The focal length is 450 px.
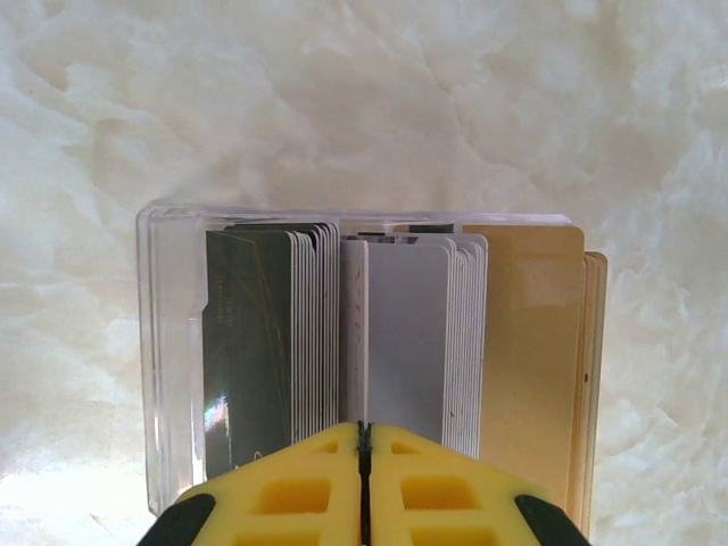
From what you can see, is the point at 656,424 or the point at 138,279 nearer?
the point at 138,279

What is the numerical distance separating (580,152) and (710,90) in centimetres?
9.4

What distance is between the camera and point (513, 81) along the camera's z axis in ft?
0.619

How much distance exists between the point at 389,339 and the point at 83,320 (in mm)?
101

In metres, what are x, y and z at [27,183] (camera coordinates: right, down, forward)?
(-0.101, -0.028, 0.133)

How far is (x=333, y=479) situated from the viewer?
0.068 meters

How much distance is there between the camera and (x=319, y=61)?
159 mm

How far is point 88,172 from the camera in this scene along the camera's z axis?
0.138 meters

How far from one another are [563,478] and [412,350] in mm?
55

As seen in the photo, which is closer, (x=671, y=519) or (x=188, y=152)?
(x=188, y=152)

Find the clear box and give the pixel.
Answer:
(165,340)

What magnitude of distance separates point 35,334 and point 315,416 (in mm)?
94

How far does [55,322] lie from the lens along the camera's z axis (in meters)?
0.139

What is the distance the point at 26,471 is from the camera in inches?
5.50

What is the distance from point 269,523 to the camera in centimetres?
5.8

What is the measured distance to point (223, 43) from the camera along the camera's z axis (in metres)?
0.148

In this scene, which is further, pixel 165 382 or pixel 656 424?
pixel 656 424

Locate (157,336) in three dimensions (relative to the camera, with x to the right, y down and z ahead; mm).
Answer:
(-69, 20, 149)
